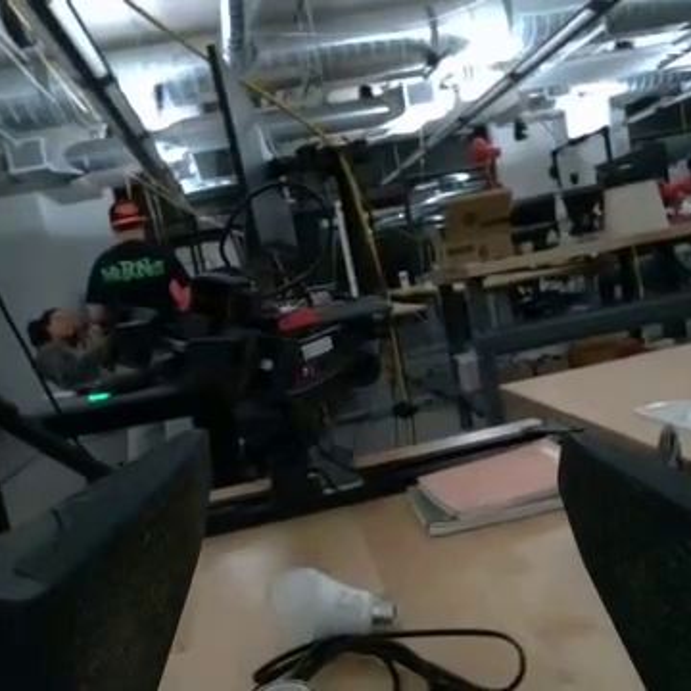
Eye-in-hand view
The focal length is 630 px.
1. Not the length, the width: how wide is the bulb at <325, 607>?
40 mm
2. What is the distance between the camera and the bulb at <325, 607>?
461 mm
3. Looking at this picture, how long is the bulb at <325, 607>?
76 mm
